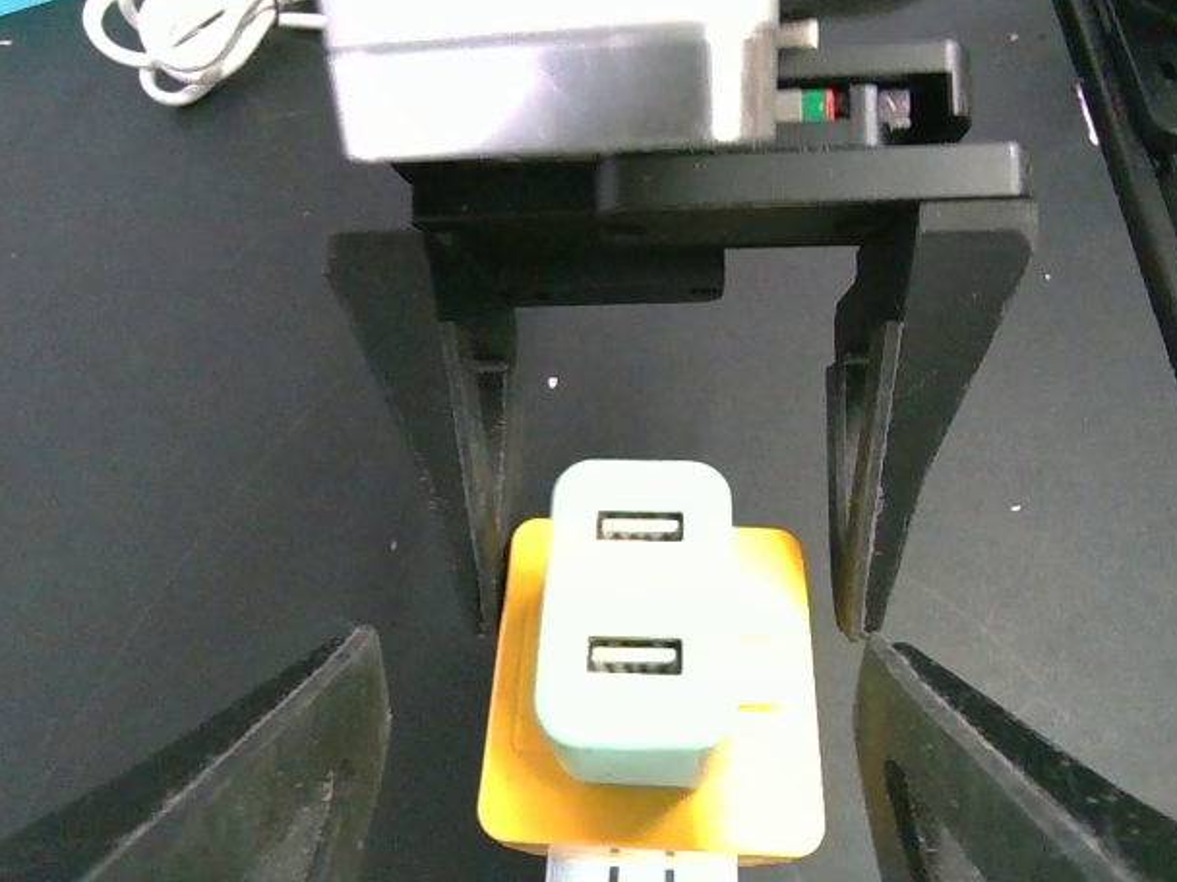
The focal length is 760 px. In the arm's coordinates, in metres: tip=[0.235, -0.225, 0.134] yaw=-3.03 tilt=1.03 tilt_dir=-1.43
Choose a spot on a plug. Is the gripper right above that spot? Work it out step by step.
Plug: pixel (635, 687)
Going straight down, the gripper lands at: (623, 690)
Error right in the image ≈ 0.002 m
Error up in the image ≈ 0.000 m
Image right, in the arm's axes = (cos(yaw), sin(yaw)) = (cos(-3.03), sin(-3.03)) = (-0.994, -0.111)
Image up, in the arm's axes = (-sin(yaw), cos(yaw)) = (0.111, -0.994)
Move = error right * image right + error up * image up = 0.002 * (-0.994, -0.111) + 0.000 * (0.111, -0.994) = (-0.002, 0.000) m
Goal = tip + move = (0.235, -0.225) + (-0.002, 0.000) = (0.233, -0.225) m
Distance to move = sqrt((-0.002)^2 + 0.000^2) = 0.002 m
Lined up (within 0.02 m)? 0.002 < 0.02, so yes
